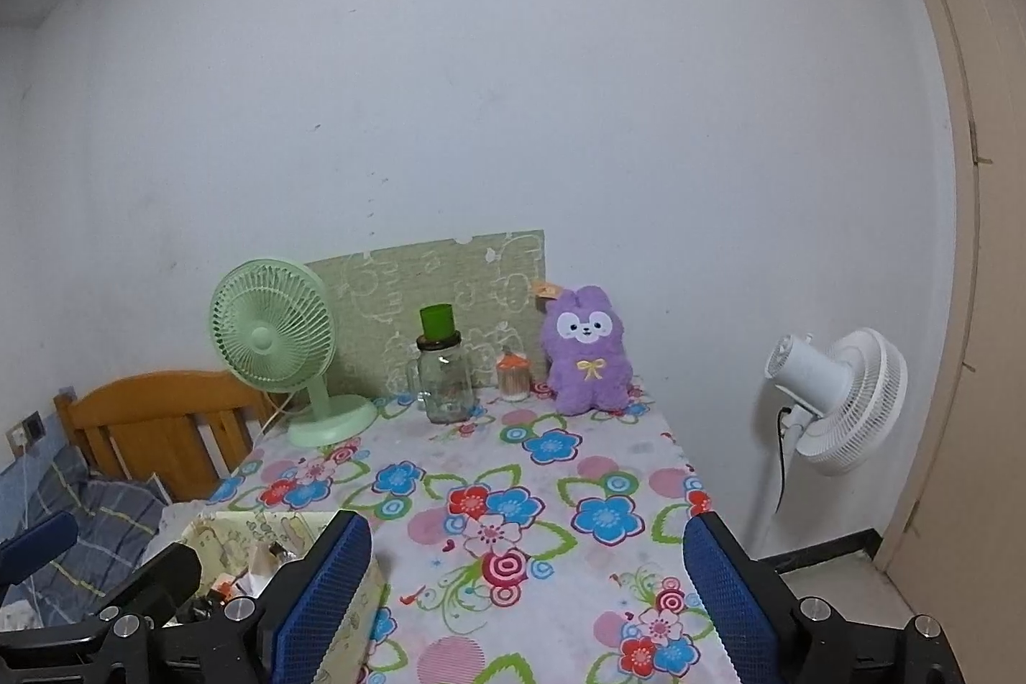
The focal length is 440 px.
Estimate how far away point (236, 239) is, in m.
0.703
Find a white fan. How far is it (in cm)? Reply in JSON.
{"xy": [846, 393], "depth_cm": 63.9}
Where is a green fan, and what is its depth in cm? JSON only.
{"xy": [271, 318], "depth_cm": 55.0}
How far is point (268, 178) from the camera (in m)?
0.661
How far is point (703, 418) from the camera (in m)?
0.887
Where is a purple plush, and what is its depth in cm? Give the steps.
Pixel: (591, 373)
Opposite edges: (548, 357), (622, 345)
Size in pixels = sqrt((622 - 548)**2 + (357 - 345)**2) = 75 px
Physical size ~ 12.3 cm
Depth = focal length * physical size / size in pixels = 440 * 12.3 / 75 = 72.2 cm
